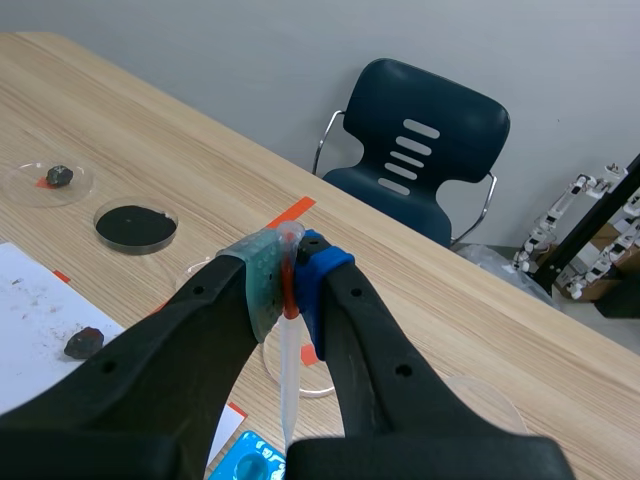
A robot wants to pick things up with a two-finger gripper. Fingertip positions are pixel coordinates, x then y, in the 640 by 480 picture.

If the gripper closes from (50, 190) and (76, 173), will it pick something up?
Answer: Yes

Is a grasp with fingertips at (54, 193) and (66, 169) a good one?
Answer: Yes

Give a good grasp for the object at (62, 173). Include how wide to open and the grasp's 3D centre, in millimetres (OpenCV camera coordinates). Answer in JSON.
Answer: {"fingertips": [[25, 177], [94, 179]], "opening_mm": 71, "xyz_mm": [-321, -73, 468]}

